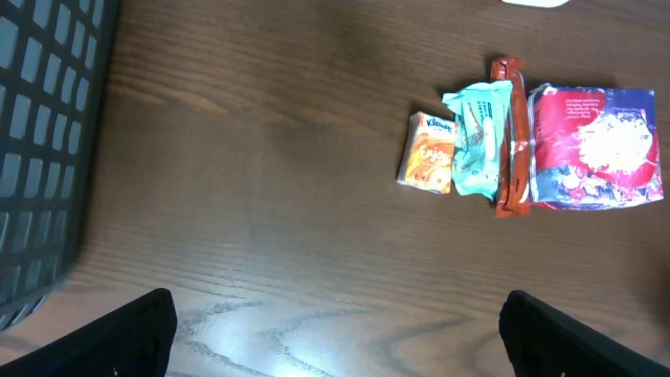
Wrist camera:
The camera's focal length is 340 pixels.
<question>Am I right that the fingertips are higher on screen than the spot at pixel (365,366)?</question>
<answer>yes</answer>
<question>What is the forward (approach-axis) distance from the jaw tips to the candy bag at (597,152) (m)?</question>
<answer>0.246 m</answer>
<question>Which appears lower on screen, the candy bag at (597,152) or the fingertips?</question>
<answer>the fingertips</answer>
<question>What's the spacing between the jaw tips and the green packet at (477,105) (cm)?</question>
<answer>30.4 cm</answer>
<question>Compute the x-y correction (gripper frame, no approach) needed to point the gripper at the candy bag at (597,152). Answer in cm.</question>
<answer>25.8 cm to the right; 4.2 cm down</answer>
